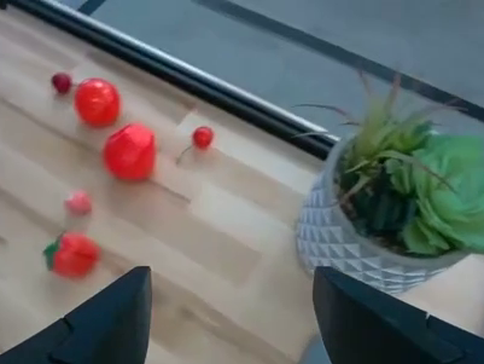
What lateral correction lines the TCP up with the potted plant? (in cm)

right by 13

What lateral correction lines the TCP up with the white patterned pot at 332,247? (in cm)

right by 9

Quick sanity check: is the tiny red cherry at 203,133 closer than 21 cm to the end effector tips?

Nope

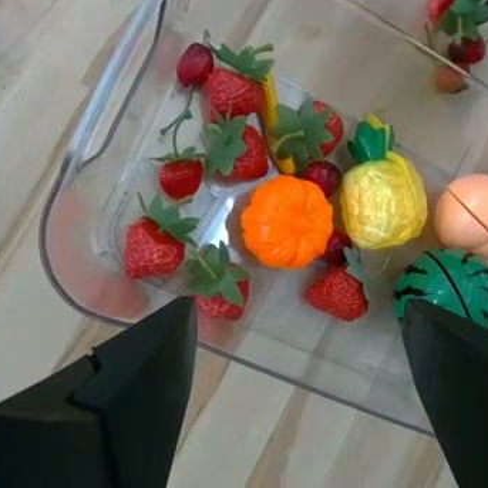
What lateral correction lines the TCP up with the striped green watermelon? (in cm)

right by 9

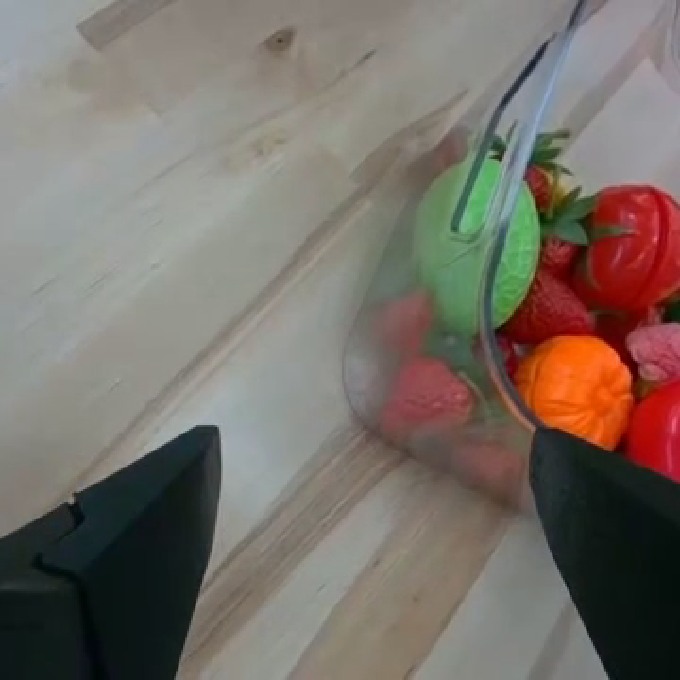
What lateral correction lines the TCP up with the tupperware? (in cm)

right by 16

